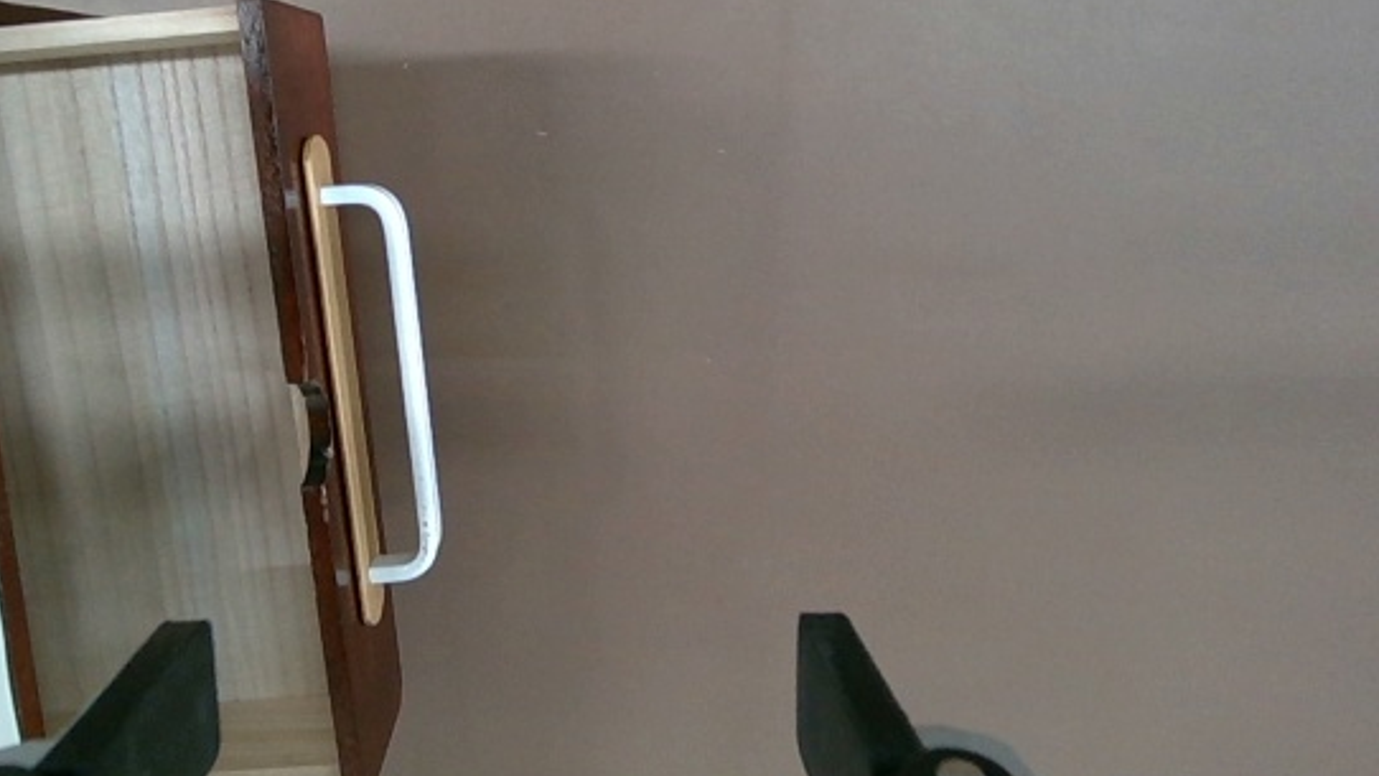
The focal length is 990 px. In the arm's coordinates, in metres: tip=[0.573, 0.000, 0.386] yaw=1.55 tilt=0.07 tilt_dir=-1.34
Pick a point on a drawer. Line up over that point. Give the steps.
Drawer: pixel (133, 382)
Spot straight below the gripper: (591, 237)
Offset right in the picture ≈ -0.192 m
Offset up in the picture ≈ -0.043 m
Picture right, in the arm's axes = (cos(yaw), sin(yaw)) = (cos(1.55), sin(1.55)) = (0.021, 1.000)
Picture up, in the arm's axes = (-sin(yaw), cos(yaw)) = (-1.000, 0.021)
Move = offset right × picture right + offset up × picture up = -0.192 × (0.021, 1.000) + (-0.043) × (-1.000, 0.021) = (0.039, -0.193) m
New position = tip + move = (0.573, 0.000) + (0.039, -0.193) = (0.612, -0.193) m
Length of the move = √(0.039² + (-0.193)²) = 0.197 m
Lined up to begin with (within 0.02 m)? 0.197 ≥ 0.02, so no
